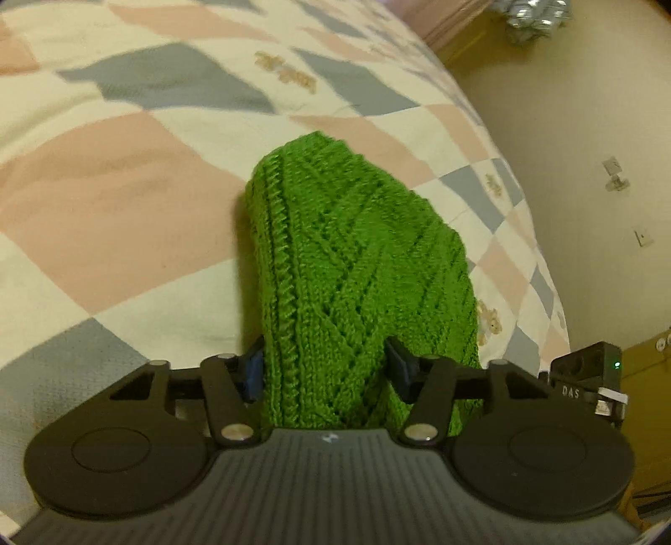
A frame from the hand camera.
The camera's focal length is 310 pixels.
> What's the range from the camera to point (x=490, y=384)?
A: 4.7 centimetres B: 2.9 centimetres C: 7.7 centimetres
C
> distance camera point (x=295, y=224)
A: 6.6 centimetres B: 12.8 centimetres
B
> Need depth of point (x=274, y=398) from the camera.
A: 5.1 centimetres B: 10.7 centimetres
B
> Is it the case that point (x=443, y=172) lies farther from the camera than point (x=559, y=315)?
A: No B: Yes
A
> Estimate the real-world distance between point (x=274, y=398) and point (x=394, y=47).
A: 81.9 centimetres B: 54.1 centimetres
A
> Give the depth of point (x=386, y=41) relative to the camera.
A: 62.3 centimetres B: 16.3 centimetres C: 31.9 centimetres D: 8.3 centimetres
A
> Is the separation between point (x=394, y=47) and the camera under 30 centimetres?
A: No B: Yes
A
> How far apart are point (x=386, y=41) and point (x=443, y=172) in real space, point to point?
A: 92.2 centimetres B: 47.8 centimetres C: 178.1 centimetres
B
